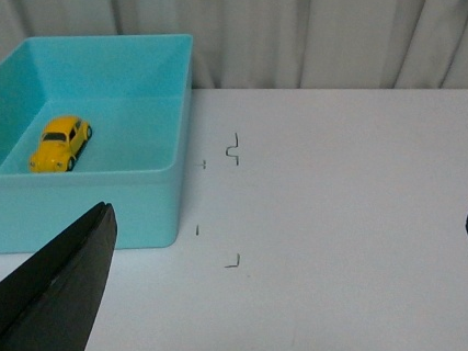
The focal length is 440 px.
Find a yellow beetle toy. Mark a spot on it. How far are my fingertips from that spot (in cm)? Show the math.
Where the fingertips would meet: pixel (283, 206), depth ≈ 10.2 cm
Yellow beetle toy: pixel (60, 144), depth ≈ 49.6 cm
Ahead = object depth - fingertip depth = 49.6 - 10.2 = 39.4 cm
Right of the fingertips ≈ -21.8 cm
Down from the fingertips ≈ 1.3 cm
Total distance = √(ahead² + right² + down²) = √(39.4² + (-21.8)² + 1.3²) = 45.0 cm
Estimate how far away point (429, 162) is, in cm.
57.5
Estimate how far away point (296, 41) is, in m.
0.595
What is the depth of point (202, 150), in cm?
57.4
